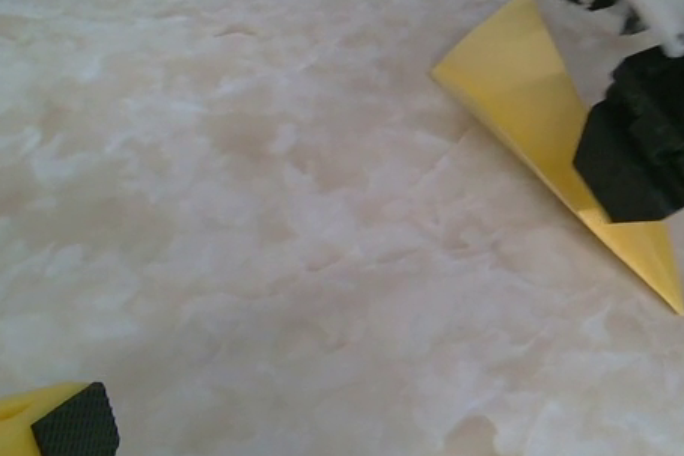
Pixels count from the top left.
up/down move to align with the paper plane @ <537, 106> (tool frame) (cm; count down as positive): 3.0
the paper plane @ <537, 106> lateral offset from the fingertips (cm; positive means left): -7.8
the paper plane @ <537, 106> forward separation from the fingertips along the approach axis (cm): 26.7
